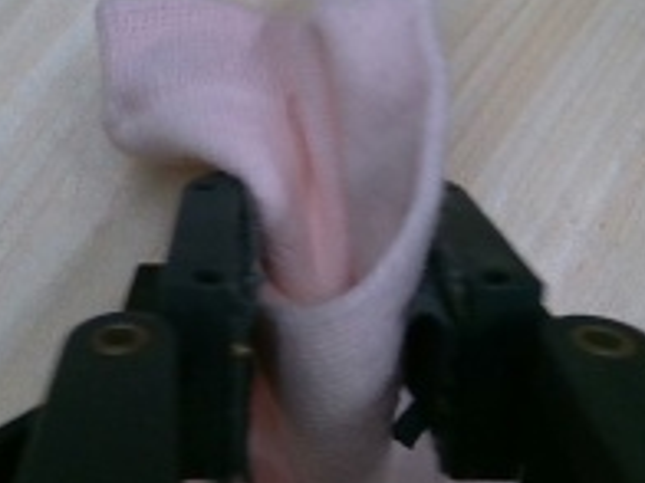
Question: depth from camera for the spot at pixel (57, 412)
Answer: 6.0cm

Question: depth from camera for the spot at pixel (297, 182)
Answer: 9.3cm

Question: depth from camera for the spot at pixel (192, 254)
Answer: 7.8cm

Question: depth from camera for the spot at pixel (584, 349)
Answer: 7.3cm

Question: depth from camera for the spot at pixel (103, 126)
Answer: 11.7cm

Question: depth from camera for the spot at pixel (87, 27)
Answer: 12.7cm

